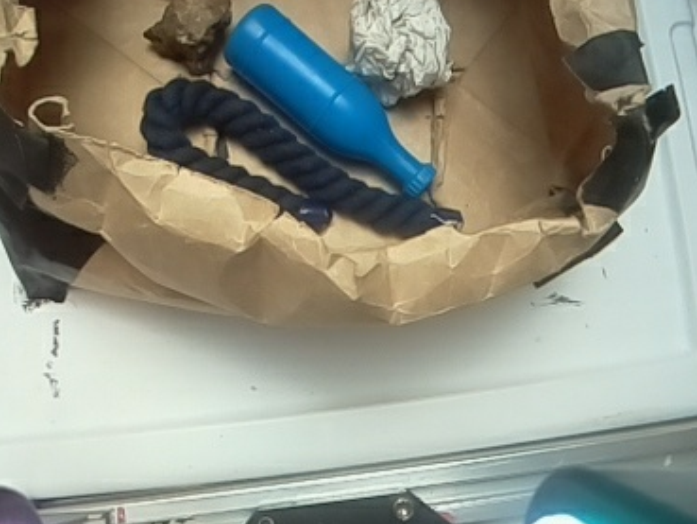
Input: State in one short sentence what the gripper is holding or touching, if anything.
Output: The gripper isn't holding or touching anything.
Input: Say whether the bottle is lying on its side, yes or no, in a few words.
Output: Yes, it is.
Input: What is the direct line distance between the spot seen at (318, 373) and the white paper seen at (401, 27) (centimetres)? Round it. Tell me briefly.
Output: Somewhere around 16 cm.
Input: Say the depth of the spot seen at (318, 373). Measure in centimetres. Round it. Tell me briefly.
Output: Roughly 29 cm.
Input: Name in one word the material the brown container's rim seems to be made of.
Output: Paper
Input: So is point (437, 157) further from the camera than 80 cm, would you say? Write 1 for yes and 0 for no.
Output: 0
Input: What is the Euclidean distance between the brown paper-lined basket seen at (261, 250) and the blue bottle seen at (327, 95) (centimetres)? Round it. Tell me briefly.
Output: They're about 12 cm apart.
